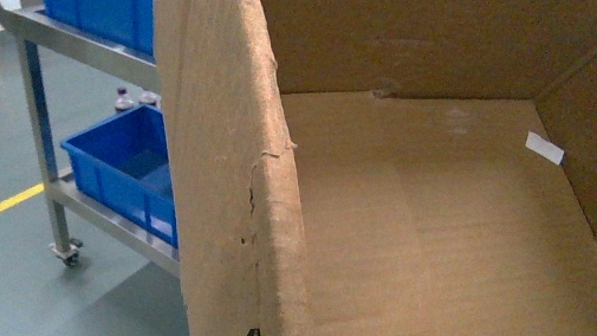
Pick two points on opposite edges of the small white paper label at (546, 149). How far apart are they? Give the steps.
Real size ≈ 2.9 cm
Opposite edges: (527, 138), (561, 158)
Size in the image = sqrt((561 - 527)^2 + (158 - 138)^2) = 39 px
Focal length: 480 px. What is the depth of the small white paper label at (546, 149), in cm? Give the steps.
Distance from the camera = focal length * real size / size in the image = 480 * 2.9 / 39 = 35.7 cm
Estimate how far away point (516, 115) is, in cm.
37.7
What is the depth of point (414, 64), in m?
0.324
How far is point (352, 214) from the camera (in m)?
0.307
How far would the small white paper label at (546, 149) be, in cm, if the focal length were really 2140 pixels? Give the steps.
Distance from the camera = focal length * real size / size in the image = 2140 * 2.9 / 39 = 159.1 cm
